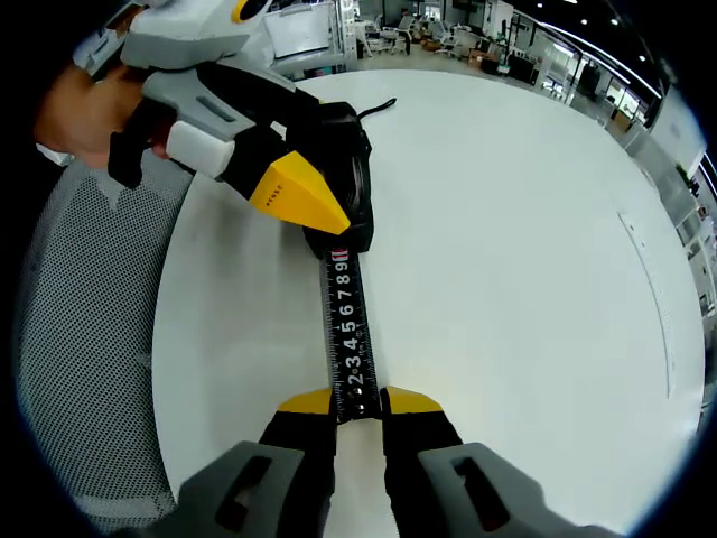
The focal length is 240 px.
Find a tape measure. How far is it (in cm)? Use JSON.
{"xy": [352, 369], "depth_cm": 11.7}
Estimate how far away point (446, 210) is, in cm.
17.9
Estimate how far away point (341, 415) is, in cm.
10.5
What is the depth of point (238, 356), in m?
0.136
